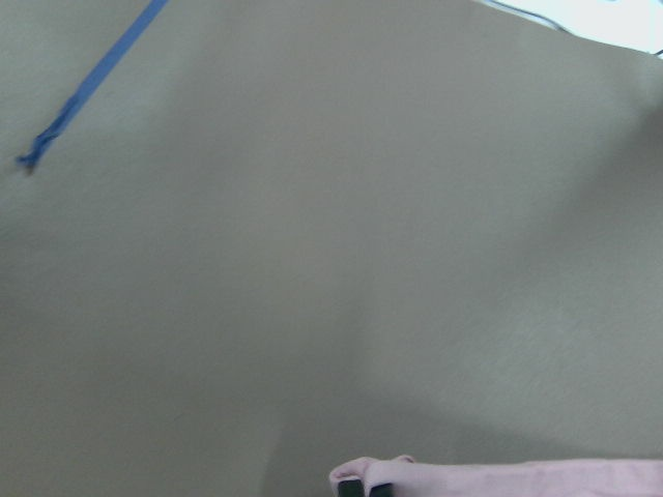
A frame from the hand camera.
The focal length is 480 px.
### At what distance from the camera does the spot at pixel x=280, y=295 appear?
Roughly 23.8cm from the viewpoint.

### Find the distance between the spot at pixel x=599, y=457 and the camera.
22.4cm.

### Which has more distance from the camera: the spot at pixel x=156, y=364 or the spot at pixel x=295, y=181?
The spot at pixel x=295, y=181 is further.

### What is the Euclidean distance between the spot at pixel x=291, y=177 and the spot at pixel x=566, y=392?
Somewhere around 18.0cm.

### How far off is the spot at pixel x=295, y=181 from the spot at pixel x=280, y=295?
Straight line: 6.9cm.

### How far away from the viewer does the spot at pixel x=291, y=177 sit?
27.1cm.

